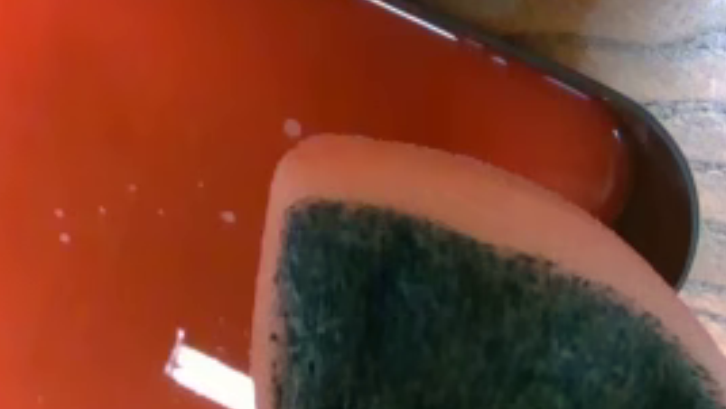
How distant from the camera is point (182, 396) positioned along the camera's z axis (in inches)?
8.49

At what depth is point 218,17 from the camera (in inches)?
7.20

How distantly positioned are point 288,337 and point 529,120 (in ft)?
0.351

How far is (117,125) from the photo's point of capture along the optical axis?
0.640 feet

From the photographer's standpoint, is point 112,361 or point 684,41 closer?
point 684,41

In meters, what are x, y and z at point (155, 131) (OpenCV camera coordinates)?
(-0.045, -0.015, 0.194)

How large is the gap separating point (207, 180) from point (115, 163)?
0.070 feet

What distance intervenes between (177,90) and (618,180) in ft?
0.306

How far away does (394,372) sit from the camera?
0.253 feet

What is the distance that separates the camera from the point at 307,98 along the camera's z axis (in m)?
0.184

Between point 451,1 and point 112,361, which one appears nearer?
point 451,1

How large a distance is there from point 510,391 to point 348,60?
0.375ft

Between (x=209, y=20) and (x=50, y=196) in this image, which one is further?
(x=50, y=196)

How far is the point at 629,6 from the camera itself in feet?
0.557

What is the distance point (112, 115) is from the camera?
0.195 metres

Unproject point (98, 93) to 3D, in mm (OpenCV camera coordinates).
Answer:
(-57, -24, 194)

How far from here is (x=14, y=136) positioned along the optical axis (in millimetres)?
202

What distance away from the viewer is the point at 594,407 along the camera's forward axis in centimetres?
7.8

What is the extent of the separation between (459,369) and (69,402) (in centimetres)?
17.3

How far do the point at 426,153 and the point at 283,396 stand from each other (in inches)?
1.36

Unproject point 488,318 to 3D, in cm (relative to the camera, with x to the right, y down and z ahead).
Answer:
(1.1, 1.0, 7.7)
